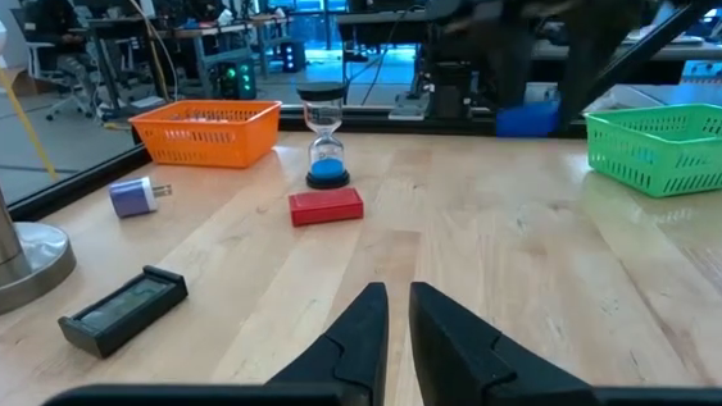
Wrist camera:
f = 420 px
(1) Assuming the axes x right, y forward, z up, what is the location of the small hourglass in cm relative to the camera?
Solution: (-3.1, 37.9, 11.6)
